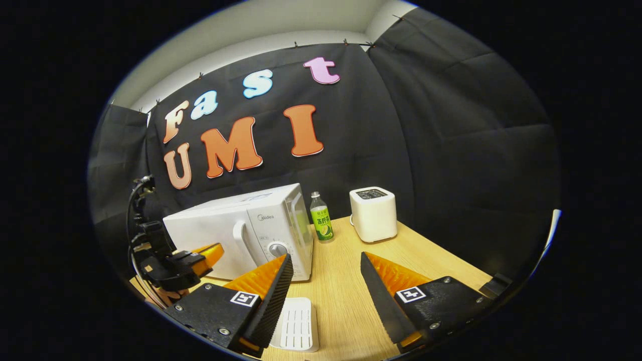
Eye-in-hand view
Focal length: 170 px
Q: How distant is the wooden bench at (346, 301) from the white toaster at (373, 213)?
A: 11.2 inches
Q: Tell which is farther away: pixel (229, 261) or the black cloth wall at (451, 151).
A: the black cloth wall at (451, 151)
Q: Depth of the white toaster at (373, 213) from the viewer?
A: 17.4 inches
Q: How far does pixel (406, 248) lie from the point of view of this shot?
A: 15.2 inches
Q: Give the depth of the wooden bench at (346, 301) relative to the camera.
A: 9.4 inches
